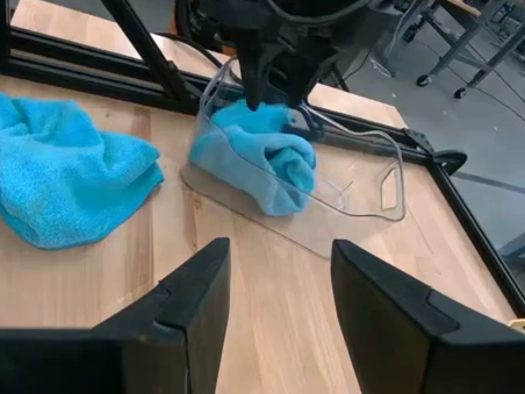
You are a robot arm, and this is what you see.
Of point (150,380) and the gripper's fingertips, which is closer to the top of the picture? The gripper's fingertips are closer to the top edge than point (150,380).
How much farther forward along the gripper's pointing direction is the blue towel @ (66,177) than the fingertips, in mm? Still 199 mm.
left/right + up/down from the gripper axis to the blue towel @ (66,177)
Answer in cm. Go 16.4 cm left and 4.7 cm down.
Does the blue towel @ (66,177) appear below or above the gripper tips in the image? In the image, the blue towel @ (66,177) is above the gripper tips.
